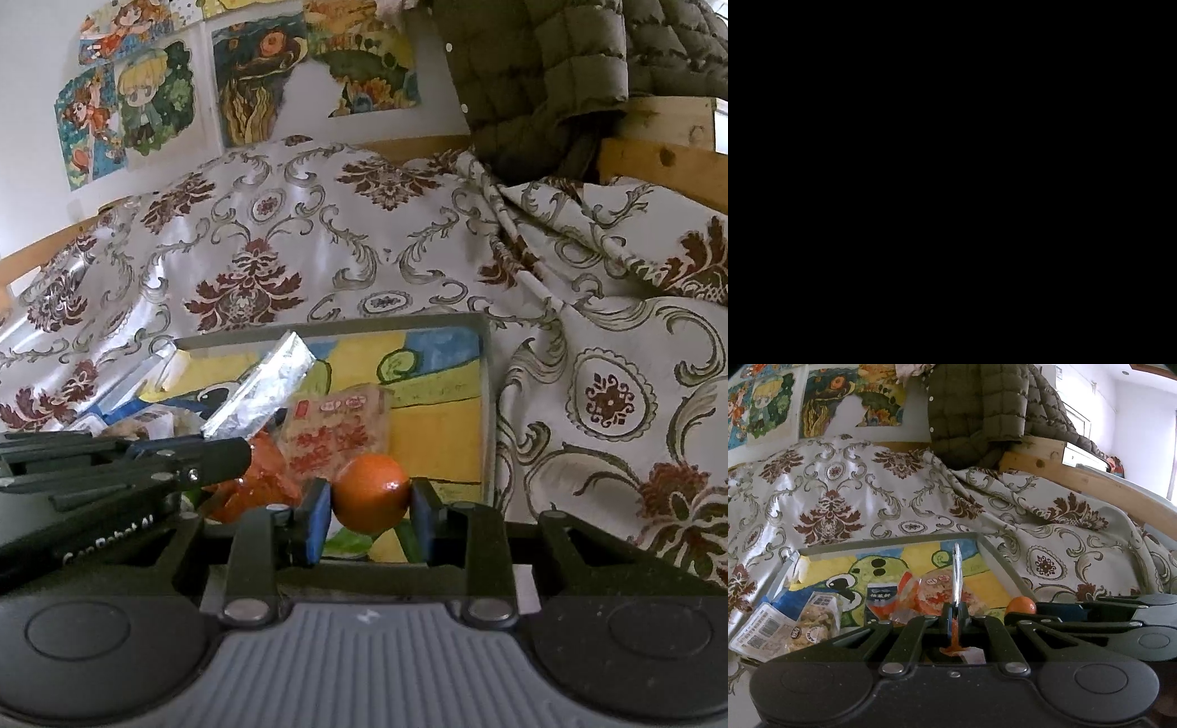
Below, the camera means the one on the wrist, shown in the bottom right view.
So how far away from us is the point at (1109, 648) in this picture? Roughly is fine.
around 0.07 meters
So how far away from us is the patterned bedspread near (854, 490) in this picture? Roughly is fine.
around 0.48 meters
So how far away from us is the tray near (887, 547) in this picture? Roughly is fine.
around 0.36 meters
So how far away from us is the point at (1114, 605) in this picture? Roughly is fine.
around 0.13 meters
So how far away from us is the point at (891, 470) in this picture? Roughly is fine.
around 0.55 meters
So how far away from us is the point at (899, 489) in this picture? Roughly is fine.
around 0.53 meters
